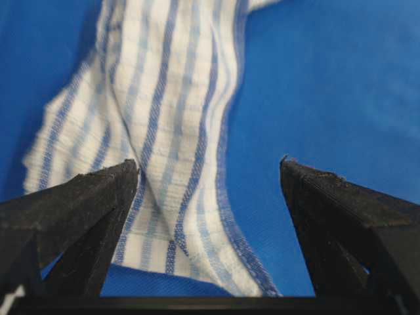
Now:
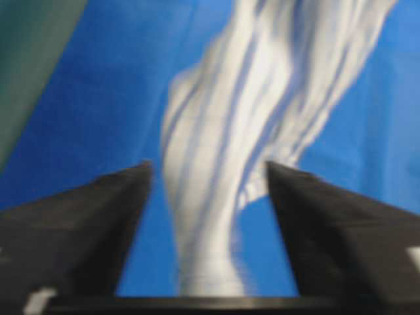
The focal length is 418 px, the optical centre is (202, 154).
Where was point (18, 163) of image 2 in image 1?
out of view
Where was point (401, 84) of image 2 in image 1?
out of view
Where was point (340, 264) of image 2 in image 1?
on the gripper
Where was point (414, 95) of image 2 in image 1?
out of view
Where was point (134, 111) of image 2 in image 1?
out of view
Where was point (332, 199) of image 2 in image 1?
on the gripper
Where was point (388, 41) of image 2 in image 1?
out of view
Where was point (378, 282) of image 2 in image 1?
on the gripper
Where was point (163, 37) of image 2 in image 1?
out of view
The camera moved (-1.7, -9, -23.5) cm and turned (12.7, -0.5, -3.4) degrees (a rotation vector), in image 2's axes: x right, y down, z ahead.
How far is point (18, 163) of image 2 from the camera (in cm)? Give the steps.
In image 1: out of view, so can't triangulate
Estimated depth ≈ 52.2 cm
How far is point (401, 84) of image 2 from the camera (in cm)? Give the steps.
In image 1: out of view, so can't triangulate
Estimated depth ≈ 60.0 cm
